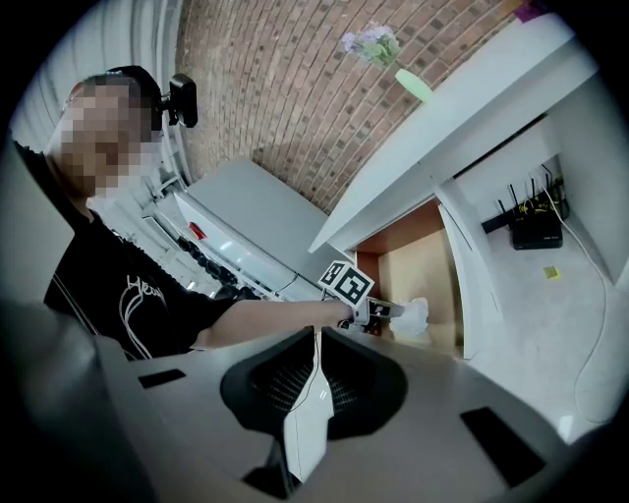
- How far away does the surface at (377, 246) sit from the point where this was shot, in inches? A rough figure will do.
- About 17 in.
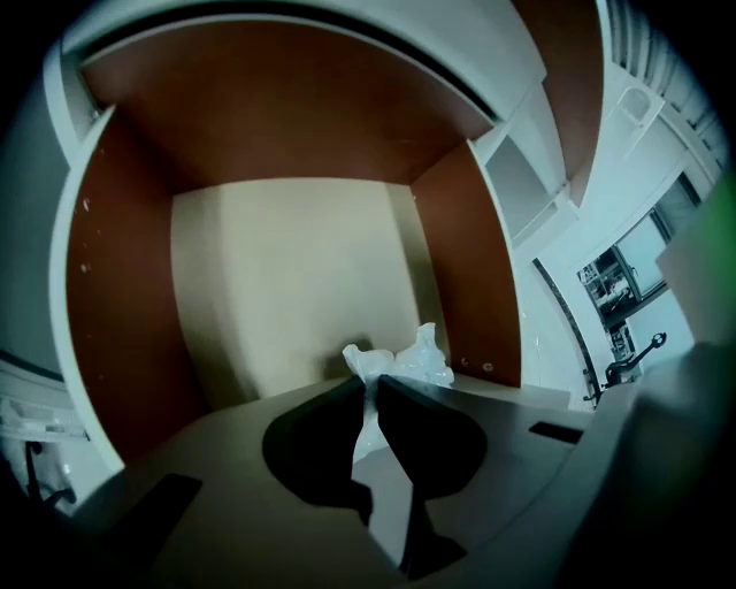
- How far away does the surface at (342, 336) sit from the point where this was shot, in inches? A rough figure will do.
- About 7 in.
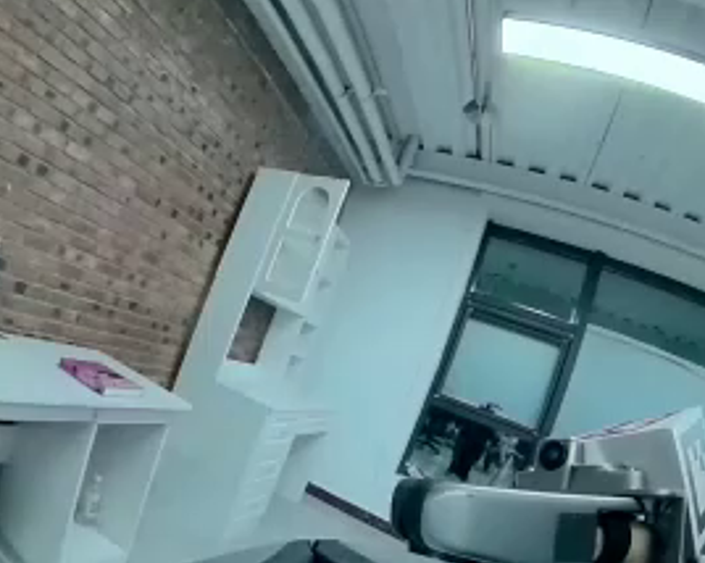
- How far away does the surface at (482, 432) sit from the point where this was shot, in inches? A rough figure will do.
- About 117 in.
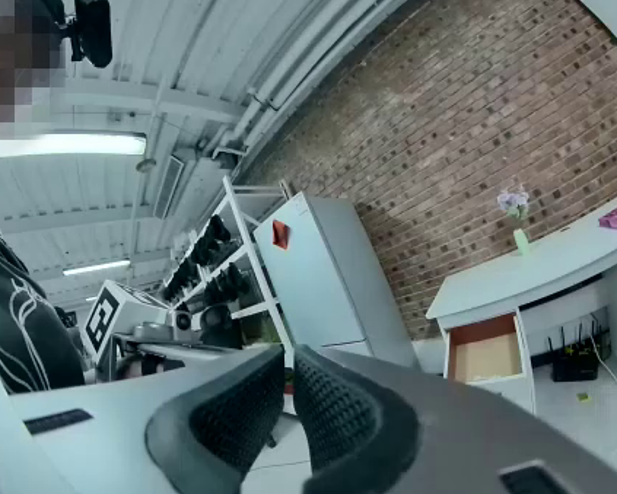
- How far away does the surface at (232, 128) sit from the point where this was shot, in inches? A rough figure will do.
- About 75 in.
